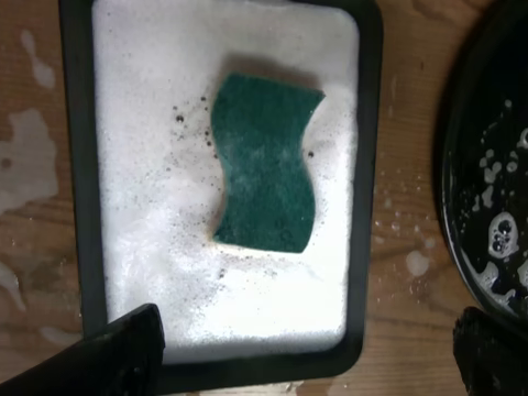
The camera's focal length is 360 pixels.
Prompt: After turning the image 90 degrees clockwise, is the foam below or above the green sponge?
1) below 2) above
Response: 2

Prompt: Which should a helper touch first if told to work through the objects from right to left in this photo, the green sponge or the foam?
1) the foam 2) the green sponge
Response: 2

